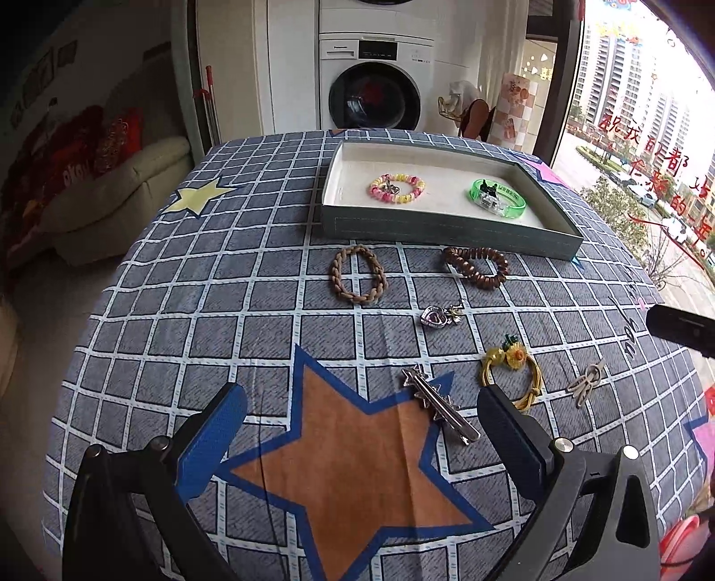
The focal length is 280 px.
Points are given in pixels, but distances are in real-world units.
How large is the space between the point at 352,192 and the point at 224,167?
0.257m

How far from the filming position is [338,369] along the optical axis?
17.1cm

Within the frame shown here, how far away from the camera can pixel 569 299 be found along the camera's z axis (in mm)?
214

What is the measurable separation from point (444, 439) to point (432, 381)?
0.038 meters

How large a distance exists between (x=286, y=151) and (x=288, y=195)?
183mm

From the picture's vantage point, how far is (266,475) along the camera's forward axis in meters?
0.125

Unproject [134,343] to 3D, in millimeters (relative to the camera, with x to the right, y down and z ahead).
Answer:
(-190, 31, 172)

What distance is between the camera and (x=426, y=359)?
17.7cm

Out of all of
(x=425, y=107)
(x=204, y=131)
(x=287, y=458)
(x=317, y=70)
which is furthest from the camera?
(x=425, y=107)

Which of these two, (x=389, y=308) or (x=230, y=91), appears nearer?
(x=389, y=308)

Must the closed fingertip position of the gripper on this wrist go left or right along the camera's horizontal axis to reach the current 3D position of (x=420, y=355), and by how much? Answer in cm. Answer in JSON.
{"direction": "right", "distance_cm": 4.0}

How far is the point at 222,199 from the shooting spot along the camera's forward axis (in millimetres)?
309

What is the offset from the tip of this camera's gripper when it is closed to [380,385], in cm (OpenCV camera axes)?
(1.2, 1.4, 3.4)

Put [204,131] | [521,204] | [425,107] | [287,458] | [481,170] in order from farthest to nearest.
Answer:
[425,107] → [204,131] → [481,170] → [521,204] → [287,458]

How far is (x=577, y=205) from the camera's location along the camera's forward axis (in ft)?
1.189

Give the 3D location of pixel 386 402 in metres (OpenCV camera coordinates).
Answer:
(0.015, 0.058, 0.157)

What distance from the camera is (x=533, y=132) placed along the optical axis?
961 millimetres

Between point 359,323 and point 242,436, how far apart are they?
10.8 centimetres

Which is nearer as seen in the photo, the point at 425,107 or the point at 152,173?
the point at 152,173

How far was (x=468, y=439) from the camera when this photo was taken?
0.459ft

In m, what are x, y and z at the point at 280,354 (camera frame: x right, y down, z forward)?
(-0.053, 0.032, 0.176)

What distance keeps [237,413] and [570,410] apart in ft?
0.690

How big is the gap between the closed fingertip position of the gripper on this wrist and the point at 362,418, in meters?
0.036

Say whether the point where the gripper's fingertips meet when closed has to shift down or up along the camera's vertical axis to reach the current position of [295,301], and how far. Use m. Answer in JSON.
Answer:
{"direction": "up", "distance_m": 0.038}

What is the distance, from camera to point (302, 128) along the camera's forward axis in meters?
1.279

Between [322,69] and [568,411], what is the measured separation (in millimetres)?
1574

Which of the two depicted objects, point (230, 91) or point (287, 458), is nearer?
point (287, 458)
